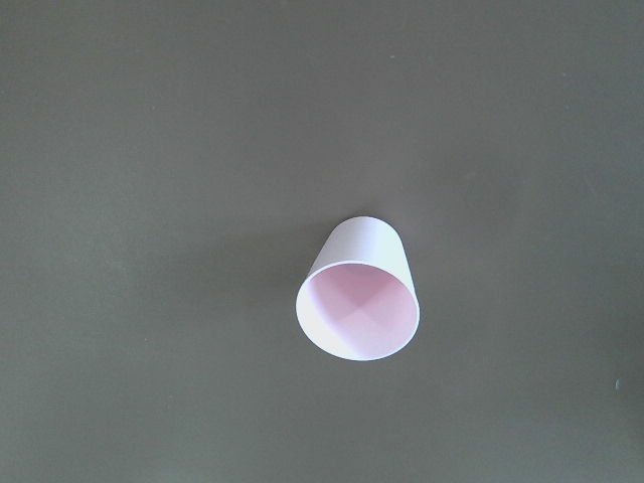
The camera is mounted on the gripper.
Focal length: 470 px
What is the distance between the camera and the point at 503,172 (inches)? 12.1
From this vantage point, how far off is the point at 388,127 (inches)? 11.4
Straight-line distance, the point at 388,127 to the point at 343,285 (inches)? 4.8
